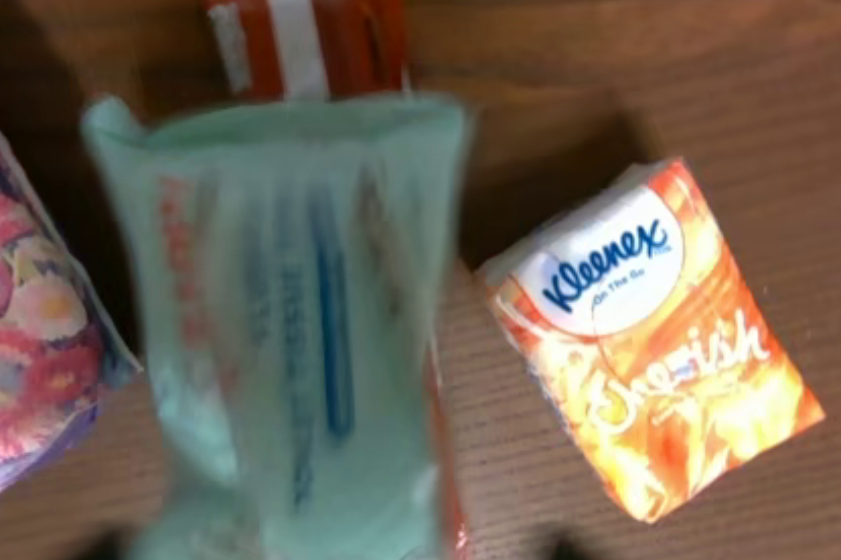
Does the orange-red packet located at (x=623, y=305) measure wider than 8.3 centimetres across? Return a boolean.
False

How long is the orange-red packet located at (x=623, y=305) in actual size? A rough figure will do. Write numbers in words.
Seven centimetres.

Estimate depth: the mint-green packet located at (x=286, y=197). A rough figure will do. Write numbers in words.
Thirteen centimetres.

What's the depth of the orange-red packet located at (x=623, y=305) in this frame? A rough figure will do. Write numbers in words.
Fifteen centimetres.

